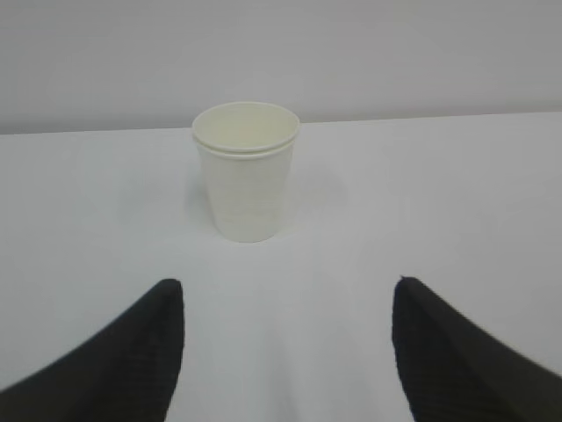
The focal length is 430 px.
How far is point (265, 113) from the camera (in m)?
0.316
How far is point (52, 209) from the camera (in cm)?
34.9
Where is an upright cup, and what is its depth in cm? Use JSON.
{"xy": [245, 170], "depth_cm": 27.6}
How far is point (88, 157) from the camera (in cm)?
41.8
